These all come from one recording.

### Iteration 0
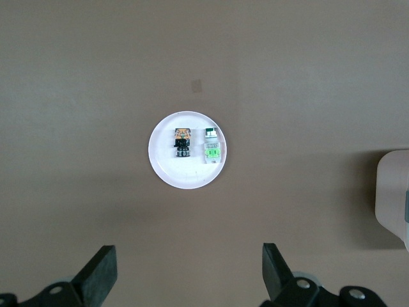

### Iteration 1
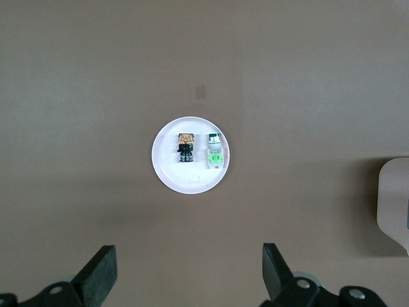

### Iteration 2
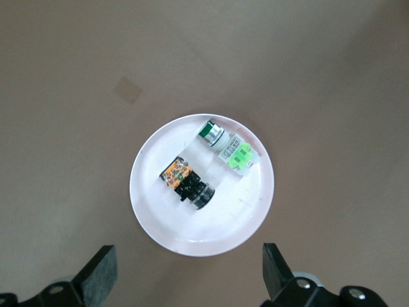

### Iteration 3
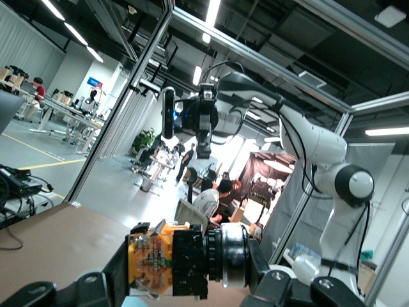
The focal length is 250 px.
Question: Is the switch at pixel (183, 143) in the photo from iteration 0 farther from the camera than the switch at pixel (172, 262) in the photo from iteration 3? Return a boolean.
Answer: True

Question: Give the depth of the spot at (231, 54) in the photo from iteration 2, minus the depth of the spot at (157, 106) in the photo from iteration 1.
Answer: -27.3cm

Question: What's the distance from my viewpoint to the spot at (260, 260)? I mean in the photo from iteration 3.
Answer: 12.7cm

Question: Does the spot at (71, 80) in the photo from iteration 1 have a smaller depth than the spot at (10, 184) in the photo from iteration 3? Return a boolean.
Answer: True

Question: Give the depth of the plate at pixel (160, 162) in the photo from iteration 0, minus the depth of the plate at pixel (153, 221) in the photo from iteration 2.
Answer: 28.0cm

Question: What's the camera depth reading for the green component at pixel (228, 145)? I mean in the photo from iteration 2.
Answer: 30.1cm

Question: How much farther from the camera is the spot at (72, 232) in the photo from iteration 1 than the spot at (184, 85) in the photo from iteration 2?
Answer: 31.1cm

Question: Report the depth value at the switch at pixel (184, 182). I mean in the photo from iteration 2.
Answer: 29.8cm

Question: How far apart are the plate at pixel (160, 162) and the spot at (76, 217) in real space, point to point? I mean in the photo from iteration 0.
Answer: 25.8cm

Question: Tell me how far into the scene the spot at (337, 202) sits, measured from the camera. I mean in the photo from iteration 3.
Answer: 70.7cm

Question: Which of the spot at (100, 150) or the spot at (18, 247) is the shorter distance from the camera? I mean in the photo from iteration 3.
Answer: The spot at (18, 247)

